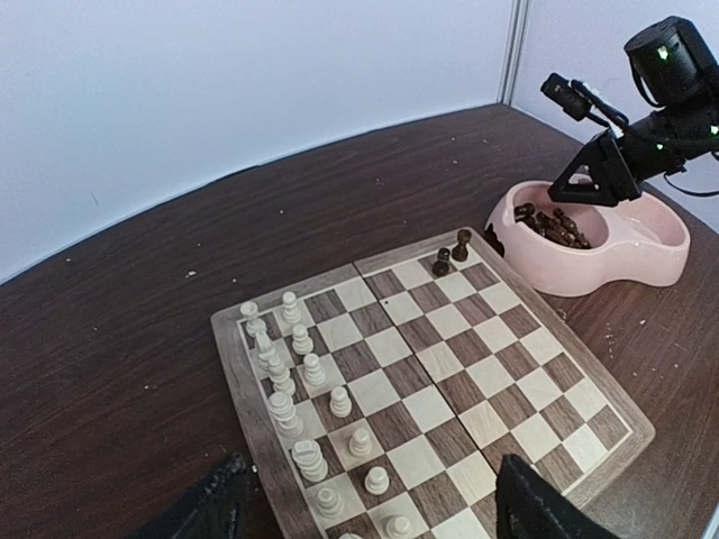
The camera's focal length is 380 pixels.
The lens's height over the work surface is 27.9cm.
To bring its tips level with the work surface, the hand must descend 17.5cm.
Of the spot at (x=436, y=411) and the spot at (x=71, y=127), the spot at (x=71, y=127) is higher.
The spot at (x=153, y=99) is 14.3cm above the work surface.
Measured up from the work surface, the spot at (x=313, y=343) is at 2.5cm.
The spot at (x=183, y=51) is 19.6cm above the work surface.
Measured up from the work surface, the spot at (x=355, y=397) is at 2.5cm.
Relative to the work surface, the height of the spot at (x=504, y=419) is 2.5cm.
